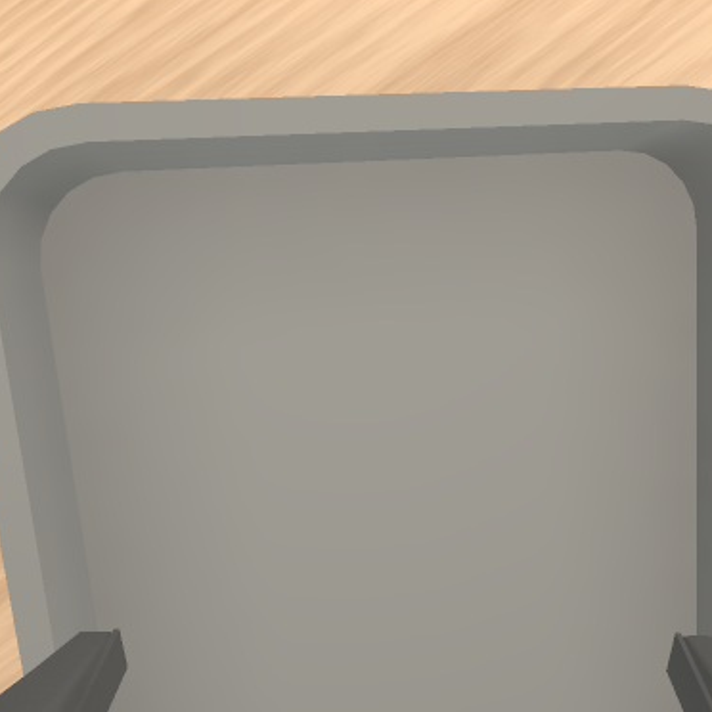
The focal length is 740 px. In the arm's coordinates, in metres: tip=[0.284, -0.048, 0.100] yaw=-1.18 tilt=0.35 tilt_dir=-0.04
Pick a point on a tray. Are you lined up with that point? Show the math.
Tray: at (391, 475)
Going straight down, the gripper lands at: (362, 539)
Gap right in the picture ≈ 0.006 m
Gap up in the picture ≈ 0.016 m
Picture right, in the arm's axes = (cos(yaw), sin(yaw)) = (cos(-1.18), sin(-1.18)) = (0.381, -0.925)
Picture up, in the arm's axes = (-sin(yaw), cos(yaw)) = (0.925, 0.381)
Move = gap right × picture right + gap up × picture up = 0.006 × (0.381, -0.925) + 0.016 × (0.925, 0.381) = (0.017, 0.001) m
Goal = tip + move = (0.284, -0.048) + (0.017, 0.001) = (0.301, -0.047) m
Length of the move = √(0.017² + 0.001²) = 0.017 m
Lined up (within 0.02 m)? 0.017 < 0.02, so yes
